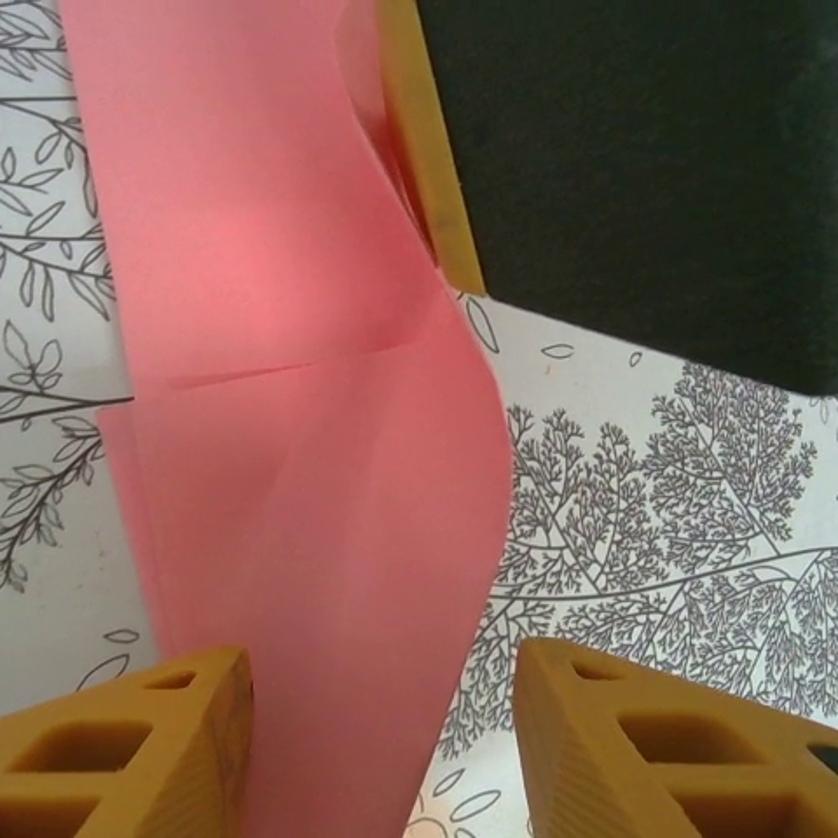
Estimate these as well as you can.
Determine, in the wrist camera frame, whether the TCP must shift up or down to point straight at the housing at (x=657, y=157).
Up

Lateral offset, tool tip to the housing at (x=657, y=157)? No need to be exact.
Right by 2 cm

